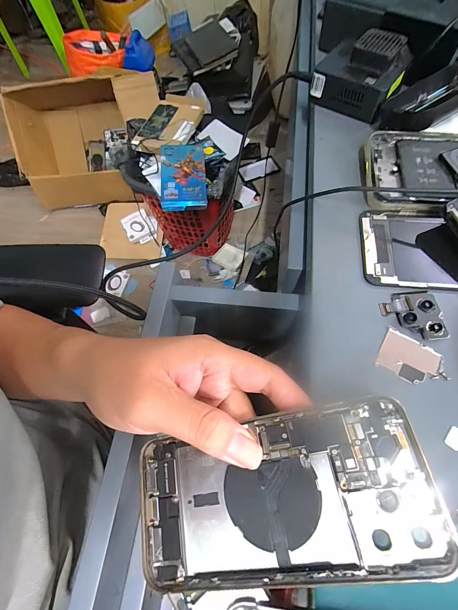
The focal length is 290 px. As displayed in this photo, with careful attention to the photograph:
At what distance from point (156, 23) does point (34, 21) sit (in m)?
1.046

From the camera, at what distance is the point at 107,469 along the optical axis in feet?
0.723

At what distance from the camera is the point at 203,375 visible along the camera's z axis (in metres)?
0.177

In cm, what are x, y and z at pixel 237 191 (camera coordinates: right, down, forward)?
(3.6, -48.1, 120.7)

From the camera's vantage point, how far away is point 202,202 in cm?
71.8

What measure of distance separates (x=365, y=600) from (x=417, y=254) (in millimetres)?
251

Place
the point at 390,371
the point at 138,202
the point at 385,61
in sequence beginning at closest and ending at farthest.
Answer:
the point at 390,371
the point at 385,61
the point at 138,202

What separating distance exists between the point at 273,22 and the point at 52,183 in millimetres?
1203

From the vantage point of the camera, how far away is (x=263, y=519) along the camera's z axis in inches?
6.16

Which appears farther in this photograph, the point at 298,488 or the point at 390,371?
the point at 390,371

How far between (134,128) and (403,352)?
95.1cm

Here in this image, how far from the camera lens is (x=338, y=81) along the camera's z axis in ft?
0.916

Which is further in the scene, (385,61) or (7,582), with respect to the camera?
(385,61)

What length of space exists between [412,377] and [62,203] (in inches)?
55.47

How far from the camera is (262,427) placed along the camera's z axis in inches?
6.67

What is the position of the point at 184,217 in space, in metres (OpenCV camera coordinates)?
(-0.138, -0.272, 0.886)

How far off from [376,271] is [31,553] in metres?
0.338

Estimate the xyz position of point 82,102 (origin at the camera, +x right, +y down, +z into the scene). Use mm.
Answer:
(-615, -852, 1199)

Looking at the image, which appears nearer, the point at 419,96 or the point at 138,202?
the point at 419,96

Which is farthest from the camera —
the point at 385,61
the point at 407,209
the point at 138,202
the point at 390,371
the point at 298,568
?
the point at 138,202

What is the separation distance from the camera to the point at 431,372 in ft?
0.632

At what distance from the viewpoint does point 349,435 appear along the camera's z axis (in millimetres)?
153

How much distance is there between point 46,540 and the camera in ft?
0.729
